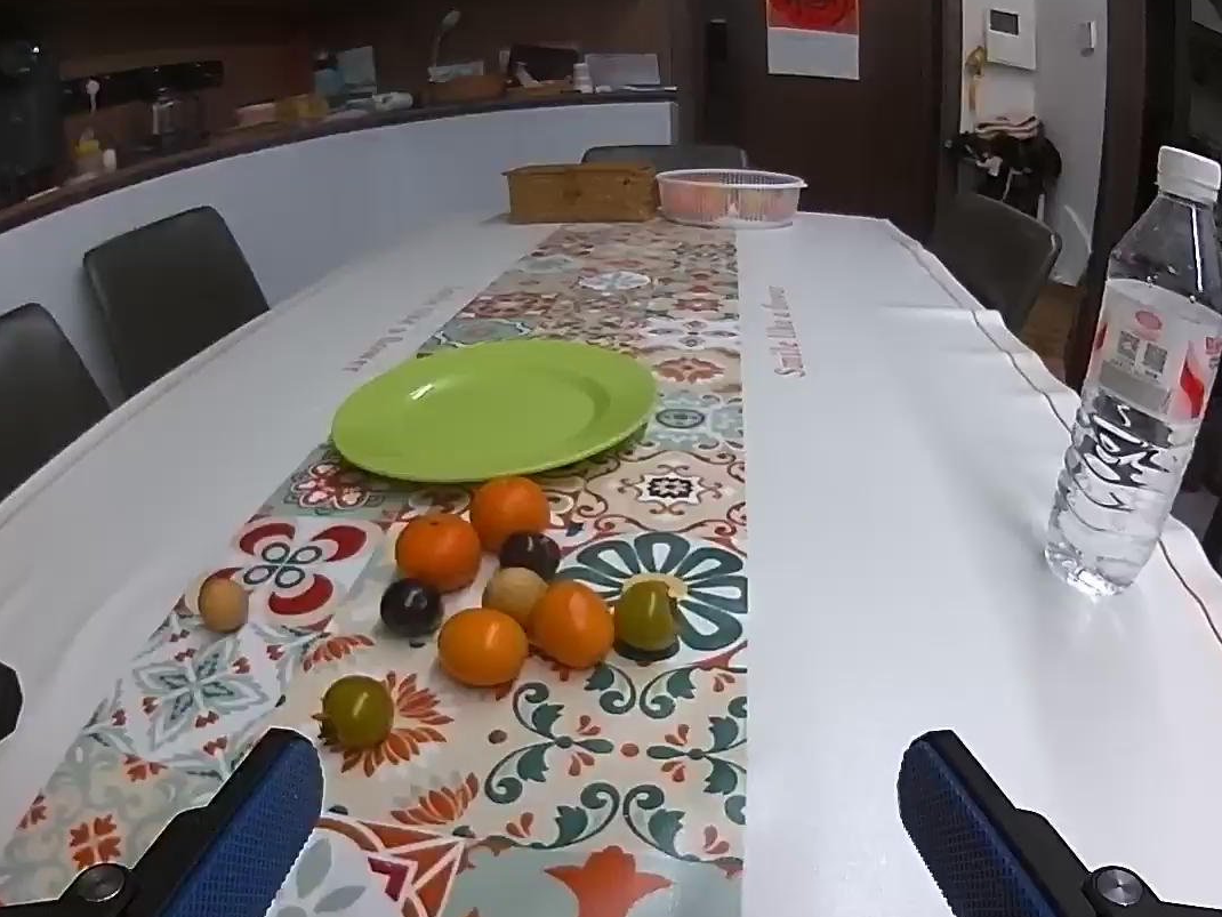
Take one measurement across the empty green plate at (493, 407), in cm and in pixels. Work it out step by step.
Real size ≈ 22.1 cm
Edge pixels: (329, 438), (656, 382)
Size in pixels = sqrt((656 - 329)^2 + (438 - 382)^2) = 332 px
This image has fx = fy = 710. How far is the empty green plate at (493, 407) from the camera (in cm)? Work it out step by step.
Distance from the camera = focal length * real size / size in pixels = 710 * 22.1 / 332 = 47.3 cm
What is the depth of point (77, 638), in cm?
29.7
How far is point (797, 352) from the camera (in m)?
0.572
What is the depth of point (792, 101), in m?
2.108
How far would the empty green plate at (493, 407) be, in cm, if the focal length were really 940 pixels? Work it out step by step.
Distance from the camera = focal length * real size / size in pixels = 940 * 22.1 / 332 = 62.6 cm
